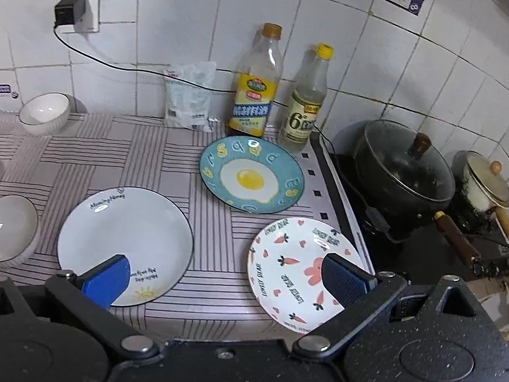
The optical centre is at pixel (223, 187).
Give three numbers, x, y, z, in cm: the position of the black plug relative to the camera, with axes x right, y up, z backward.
(-26.1, 30.8, -39.4)
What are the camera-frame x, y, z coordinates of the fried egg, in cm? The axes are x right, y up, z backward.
(4.0, 2.0, -57.0)
